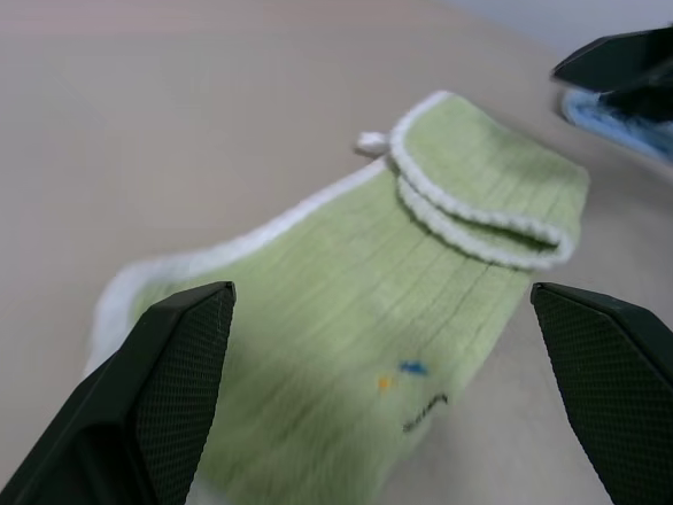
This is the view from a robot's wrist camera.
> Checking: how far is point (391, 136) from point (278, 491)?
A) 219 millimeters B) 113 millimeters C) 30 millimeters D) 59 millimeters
A
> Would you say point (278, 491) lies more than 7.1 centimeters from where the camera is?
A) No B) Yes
B
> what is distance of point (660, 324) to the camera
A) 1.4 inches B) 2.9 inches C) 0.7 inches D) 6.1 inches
B
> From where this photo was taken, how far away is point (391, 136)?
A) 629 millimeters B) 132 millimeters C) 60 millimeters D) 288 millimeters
D
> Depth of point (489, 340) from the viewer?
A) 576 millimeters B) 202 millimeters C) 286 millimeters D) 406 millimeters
B
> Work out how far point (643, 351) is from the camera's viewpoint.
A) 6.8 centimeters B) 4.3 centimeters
A
